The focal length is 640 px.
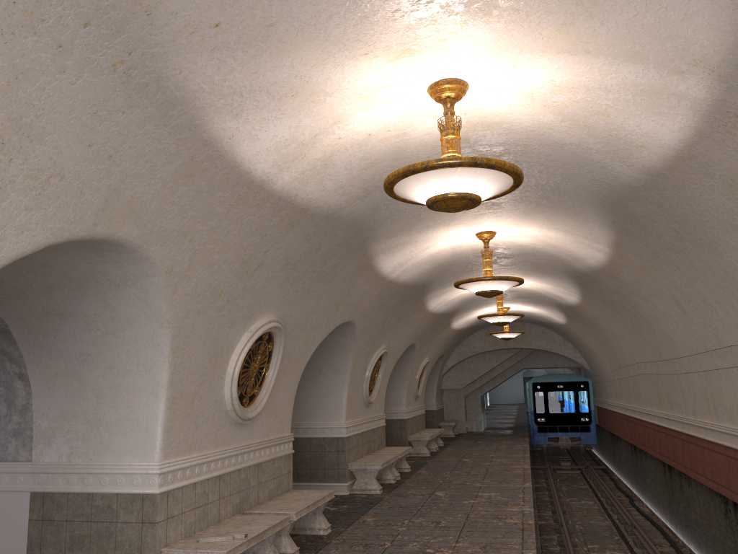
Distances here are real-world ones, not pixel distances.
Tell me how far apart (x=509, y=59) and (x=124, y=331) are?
3.79 m

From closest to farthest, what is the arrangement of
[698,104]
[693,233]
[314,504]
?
[698,104], [693,233], [314,504]

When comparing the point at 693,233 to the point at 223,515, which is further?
the point at 223,515

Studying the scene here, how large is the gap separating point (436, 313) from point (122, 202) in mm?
11569

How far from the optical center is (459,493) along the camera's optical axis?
11.0 metres

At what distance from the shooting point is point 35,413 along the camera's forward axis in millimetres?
5884

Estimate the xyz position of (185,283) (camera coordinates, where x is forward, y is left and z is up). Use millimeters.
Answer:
(5328, 1529, -57)

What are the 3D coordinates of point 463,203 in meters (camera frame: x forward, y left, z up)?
(4.52, -0.67, 0.52)

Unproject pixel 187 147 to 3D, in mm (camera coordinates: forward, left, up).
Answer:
(4223, 1202, 855)

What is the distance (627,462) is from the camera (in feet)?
56.6

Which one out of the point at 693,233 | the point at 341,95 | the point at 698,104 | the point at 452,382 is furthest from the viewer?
the point at 452,382

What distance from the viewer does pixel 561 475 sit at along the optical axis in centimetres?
2079

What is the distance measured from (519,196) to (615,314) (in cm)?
573

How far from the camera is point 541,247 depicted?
393 inches

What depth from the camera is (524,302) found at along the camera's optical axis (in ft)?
56.6

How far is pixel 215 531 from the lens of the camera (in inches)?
241

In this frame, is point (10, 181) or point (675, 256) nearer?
point (10, 181)

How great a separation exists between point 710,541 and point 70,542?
8844mm

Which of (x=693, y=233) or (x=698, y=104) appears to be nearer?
(x=698, y=104)

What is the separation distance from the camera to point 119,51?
3251 mm

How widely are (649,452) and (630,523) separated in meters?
1.80

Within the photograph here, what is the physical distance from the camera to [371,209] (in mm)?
7043

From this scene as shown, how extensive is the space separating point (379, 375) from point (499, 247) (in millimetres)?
4374
